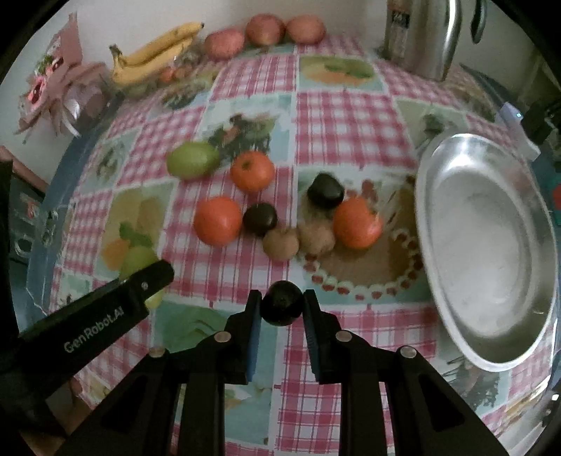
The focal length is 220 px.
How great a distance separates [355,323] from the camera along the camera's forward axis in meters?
0.146

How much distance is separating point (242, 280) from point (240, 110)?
0.677 feet

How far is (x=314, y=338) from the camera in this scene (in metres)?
0.078

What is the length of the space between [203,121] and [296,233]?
0.207m

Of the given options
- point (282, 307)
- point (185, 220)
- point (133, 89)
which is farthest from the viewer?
point (133, 89)

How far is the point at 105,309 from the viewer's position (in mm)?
64

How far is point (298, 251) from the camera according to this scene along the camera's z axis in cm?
16.9

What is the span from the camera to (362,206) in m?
0.138

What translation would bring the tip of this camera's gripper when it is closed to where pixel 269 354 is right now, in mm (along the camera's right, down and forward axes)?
(-8, 50, 19)

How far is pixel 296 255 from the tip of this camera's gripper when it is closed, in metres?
0.048

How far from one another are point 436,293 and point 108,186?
40.2 centimetres

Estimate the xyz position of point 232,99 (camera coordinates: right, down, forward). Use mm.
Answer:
(-63, -192, 242)

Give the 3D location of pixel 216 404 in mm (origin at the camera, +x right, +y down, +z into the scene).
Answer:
(-17, 43, 43)

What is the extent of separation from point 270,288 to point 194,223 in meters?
0.081

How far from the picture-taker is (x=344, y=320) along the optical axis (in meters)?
0.148

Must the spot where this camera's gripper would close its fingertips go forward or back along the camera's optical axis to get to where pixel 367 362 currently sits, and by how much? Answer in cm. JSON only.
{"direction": "back", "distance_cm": 7.1}

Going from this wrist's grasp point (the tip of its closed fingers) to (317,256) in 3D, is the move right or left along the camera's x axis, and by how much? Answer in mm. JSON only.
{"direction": "right", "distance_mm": 28}

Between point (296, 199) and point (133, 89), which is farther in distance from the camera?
point (133, 89)

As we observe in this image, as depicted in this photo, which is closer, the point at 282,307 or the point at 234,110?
the point at 282,307

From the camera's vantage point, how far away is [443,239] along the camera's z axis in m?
0.149

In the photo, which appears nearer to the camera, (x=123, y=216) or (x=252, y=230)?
(x=252, y=230)

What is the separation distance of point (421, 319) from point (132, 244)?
11.47 inches

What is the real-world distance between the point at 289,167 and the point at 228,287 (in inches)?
4.75

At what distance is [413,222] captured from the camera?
0.160 m

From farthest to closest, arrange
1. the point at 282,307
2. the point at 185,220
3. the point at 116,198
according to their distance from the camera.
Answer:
1. the point at 116,198
2. the point at 185,220
3. the point at 282,307

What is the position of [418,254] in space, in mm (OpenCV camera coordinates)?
(116, 11, 152)

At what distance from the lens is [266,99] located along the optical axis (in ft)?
0.757
